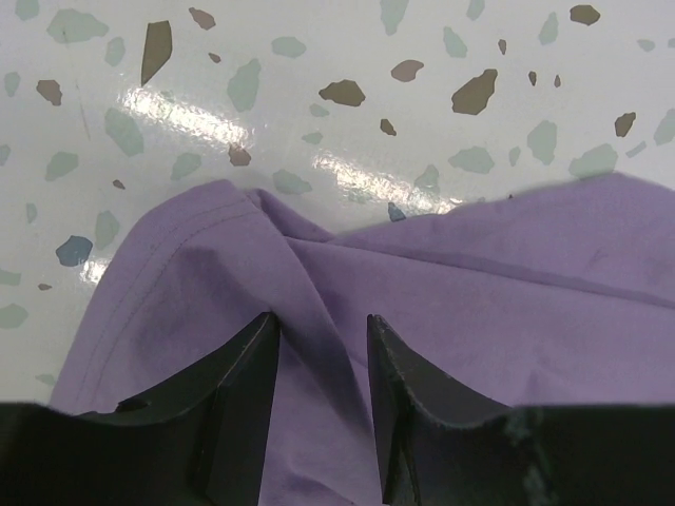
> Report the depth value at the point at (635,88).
18.7cm
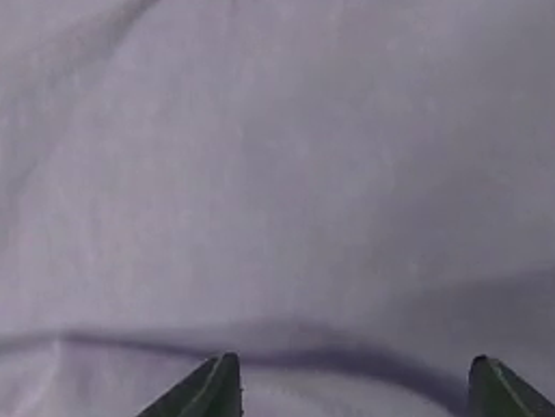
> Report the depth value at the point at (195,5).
18.6cm
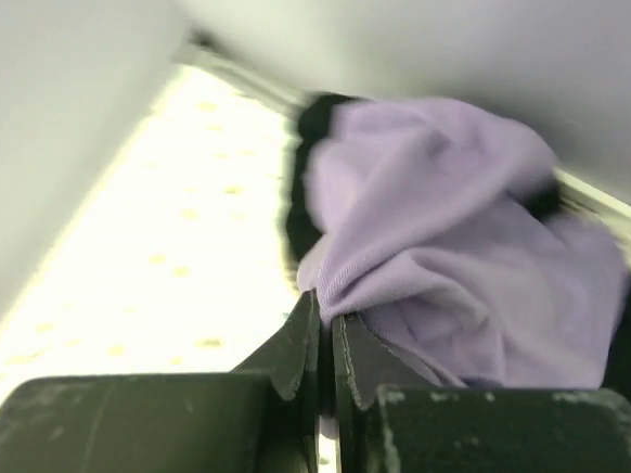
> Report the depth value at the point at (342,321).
11.1cm
